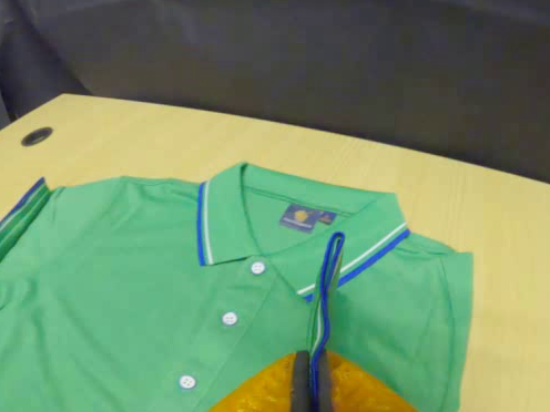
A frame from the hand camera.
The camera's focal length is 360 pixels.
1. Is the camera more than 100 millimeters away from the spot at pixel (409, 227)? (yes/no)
Yes
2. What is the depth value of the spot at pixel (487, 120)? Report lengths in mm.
About 316 millimeters
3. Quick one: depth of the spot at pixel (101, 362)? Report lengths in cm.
About 18.7 centimeters
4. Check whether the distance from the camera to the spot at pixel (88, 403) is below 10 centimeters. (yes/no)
No
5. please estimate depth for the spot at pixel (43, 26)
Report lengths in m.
About 0.471 meters
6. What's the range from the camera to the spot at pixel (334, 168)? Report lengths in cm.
About 35.9 centimeters
